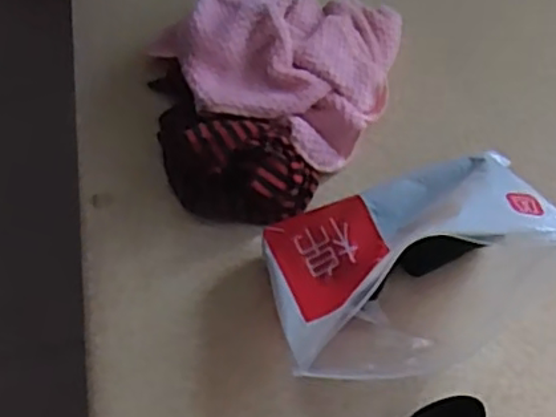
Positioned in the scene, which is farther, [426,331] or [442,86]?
[442,86]

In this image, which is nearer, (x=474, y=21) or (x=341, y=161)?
(x=341, y=161)

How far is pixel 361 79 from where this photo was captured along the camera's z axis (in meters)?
0.693

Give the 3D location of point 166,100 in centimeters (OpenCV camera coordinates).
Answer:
(-11.1, -10.8, 75.3)

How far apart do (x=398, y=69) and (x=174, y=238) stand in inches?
11.15

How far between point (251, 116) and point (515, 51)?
0.290 meters

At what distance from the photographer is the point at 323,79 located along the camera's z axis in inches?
26.90

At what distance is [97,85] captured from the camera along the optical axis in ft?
2.449

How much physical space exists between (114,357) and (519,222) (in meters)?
0.333

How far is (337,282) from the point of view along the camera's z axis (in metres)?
0.586

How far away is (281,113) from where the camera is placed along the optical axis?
67.6 centimetres

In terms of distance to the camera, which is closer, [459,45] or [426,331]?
[426,331]

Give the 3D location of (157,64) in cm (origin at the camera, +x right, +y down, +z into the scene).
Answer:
(-12.2, -14.6, 76.2)

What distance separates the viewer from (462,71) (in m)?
0.743

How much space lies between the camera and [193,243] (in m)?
0.655

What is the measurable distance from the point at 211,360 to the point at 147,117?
10.34 inches

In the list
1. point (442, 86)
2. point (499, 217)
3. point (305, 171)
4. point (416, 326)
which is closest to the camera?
point (499, 217)

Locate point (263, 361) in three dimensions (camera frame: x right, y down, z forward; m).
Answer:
(-0.011, 0.122, 0.597)

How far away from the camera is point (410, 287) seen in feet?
2.029

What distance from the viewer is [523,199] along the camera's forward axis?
0.563 metres

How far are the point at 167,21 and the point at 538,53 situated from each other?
38.9 centimetres

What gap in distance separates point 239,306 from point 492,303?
208 millimetres

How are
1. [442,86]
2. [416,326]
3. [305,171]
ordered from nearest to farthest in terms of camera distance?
[416,326]
[305,171]
[442,86]
